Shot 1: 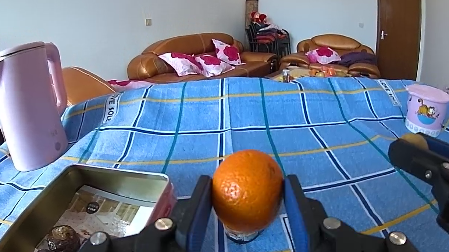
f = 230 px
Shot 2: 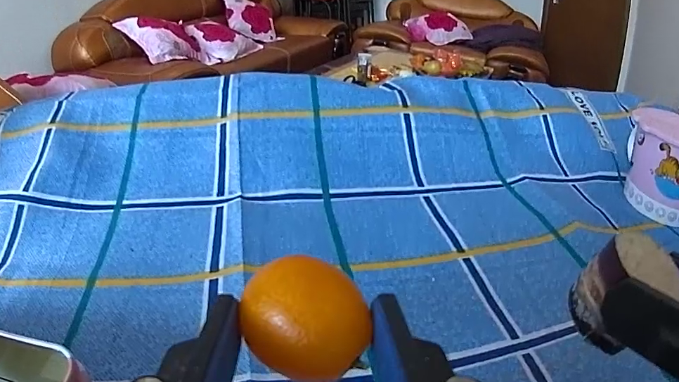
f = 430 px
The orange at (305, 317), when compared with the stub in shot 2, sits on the left.
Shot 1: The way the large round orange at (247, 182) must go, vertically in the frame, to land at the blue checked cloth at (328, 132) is up.
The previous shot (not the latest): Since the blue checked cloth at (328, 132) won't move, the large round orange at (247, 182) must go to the right in the image to meet it.
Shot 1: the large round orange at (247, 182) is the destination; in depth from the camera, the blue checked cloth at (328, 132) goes closer
